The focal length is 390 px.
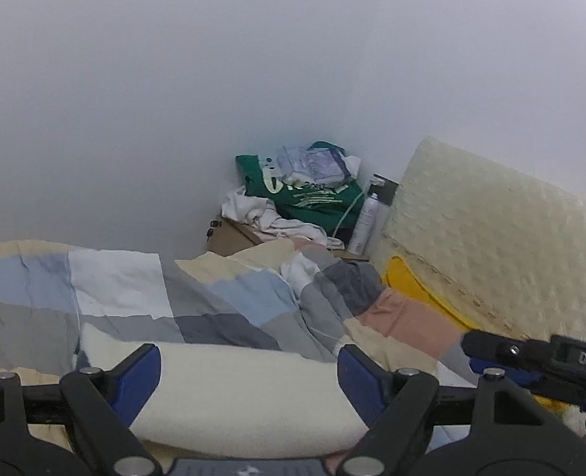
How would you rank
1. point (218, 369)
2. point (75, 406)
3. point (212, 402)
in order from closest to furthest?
point (75, 406)
point (212, 402)
point (218, 369)

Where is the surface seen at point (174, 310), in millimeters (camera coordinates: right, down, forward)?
(-231, 140, 727)

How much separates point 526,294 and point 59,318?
1.06 m

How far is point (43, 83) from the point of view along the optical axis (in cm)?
97.7

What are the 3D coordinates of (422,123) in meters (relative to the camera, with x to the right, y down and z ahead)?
(0.480, -0.420, 1.334)

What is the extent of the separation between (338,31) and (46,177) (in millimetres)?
1257

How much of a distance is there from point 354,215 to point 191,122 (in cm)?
68.4

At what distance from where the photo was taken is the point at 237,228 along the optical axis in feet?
4.56

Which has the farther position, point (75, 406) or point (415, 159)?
point (415, 159)

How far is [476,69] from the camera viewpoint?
3.772ft

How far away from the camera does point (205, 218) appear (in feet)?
4.94

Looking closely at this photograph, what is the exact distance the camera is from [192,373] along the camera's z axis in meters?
0.48

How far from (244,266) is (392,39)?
1.13 meters

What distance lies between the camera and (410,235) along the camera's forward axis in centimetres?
117.1

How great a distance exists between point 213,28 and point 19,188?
2.826 feet

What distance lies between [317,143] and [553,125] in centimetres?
93.9

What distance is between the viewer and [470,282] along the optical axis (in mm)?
994

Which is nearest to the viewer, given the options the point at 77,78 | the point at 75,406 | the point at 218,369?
the point at 75,406

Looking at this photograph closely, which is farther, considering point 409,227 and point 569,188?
point 409,227

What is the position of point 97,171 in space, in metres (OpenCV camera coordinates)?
(-0.658, -0.235, 1.198)

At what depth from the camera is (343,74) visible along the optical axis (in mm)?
1554

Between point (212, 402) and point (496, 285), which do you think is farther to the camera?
point (496, 285)

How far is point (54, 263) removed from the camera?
2.250 ft
